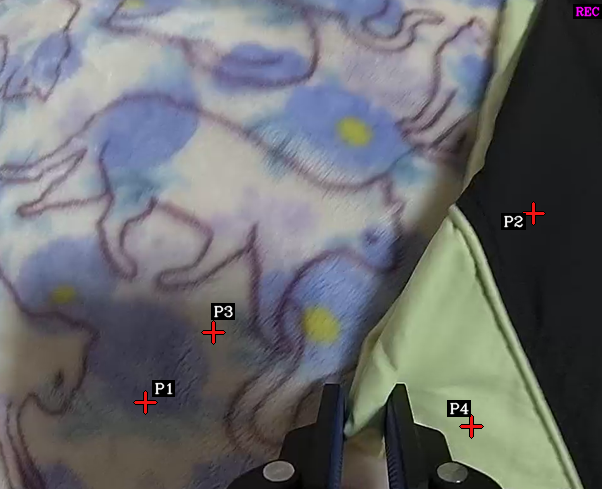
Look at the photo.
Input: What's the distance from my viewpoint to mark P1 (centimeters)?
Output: 12.2 cm
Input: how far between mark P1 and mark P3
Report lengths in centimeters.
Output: 3.6 cm
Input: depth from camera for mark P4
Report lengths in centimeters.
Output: 11.8 cm
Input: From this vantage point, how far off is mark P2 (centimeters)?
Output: 13.7 cm
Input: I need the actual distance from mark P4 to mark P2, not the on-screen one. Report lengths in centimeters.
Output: 8.7 cm
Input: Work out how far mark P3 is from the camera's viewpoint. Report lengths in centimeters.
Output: 13.1 cm
